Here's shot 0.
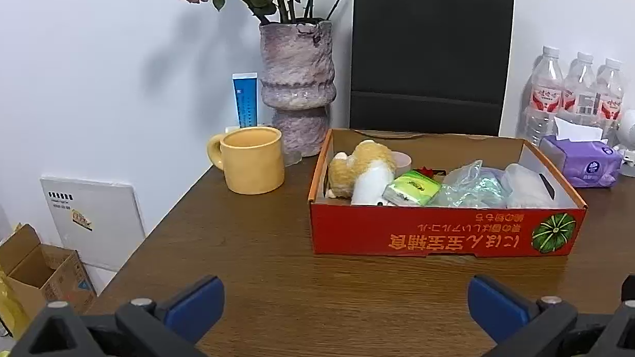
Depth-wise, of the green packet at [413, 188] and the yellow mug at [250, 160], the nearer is the green packet.
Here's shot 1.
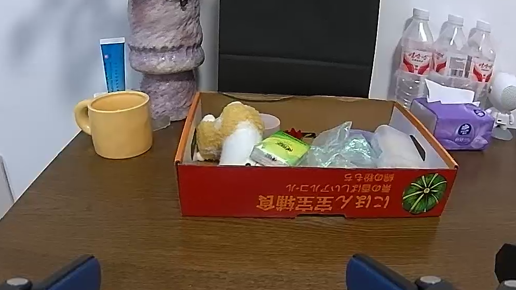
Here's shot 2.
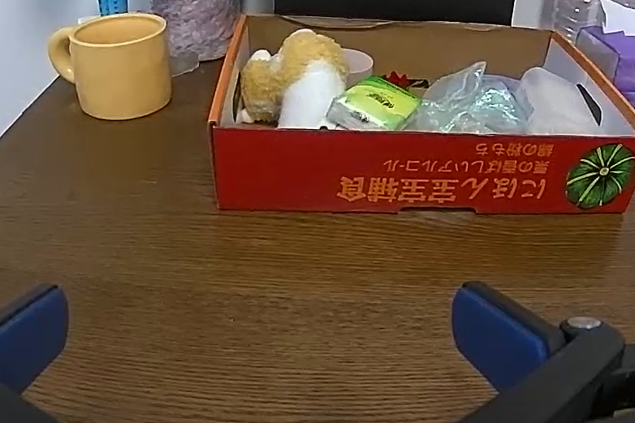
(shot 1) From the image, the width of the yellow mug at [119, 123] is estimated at 9 cm.
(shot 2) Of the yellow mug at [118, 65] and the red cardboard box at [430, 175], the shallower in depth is the red cardboard box.
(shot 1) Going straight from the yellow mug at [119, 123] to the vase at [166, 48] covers 16 cm.
